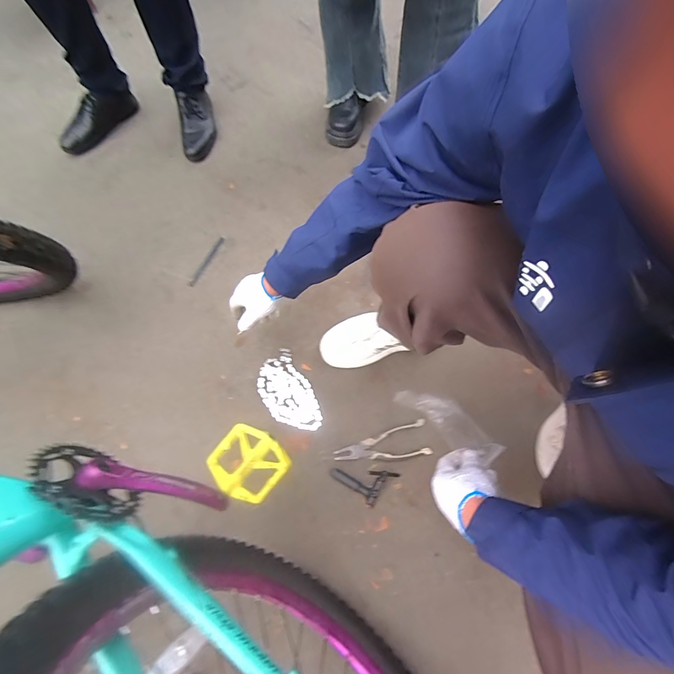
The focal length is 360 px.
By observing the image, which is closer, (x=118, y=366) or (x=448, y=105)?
(x=448, y=105)

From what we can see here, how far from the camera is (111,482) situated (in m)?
0.45

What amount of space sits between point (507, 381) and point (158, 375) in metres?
0.78

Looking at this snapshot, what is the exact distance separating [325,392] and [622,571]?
55.1cm

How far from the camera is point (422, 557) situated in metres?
0.68

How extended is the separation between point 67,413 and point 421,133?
2.873 feet

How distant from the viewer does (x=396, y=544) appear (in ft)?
2.24

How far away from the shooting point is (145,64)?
1.17 meters

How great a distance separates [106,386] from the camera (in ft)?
2.63

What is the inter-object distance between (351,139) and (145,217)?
0.61m

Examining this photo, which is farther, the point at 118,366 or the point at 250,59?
the point at 250,59

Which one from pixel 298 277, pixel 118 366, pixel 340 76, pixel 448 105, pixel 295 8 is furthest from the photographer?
pixel 295 8

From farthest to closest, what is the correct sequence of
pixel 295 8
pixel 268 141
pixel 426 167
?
pixel 295 8
pixel 268 141
pixel 426 167

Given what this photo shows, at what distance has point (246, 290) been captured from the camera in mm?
676

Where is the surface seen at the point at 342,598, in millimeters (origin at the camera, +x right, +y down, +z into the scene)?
(9, 474, 649)

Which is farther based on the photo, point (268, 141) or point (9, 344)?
point (268, 141)

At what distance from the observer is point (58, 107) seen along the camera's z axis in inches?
48.42

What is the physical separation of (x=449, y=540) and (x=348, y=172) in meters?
0.92

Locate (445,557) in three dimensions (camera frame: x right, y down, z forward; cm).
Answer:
(20.5, 41.6, 67.6)

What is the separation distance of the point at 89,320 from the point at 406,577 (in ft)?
2.88

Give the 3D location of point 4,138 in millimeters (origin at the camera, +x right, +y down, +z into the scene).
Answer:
(-998, -596, 1076)

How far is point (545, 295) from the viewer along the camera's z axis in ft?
0.86

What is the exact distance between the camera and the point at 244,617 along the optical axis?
64.6 cm
